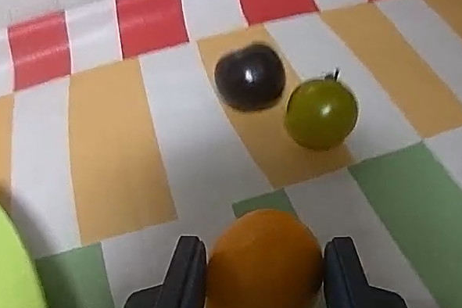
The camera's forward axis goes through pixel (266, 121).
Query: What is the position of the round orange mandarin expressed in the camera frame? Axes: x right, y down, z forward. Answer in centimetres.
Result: [0.0, 3.6, 11.3]
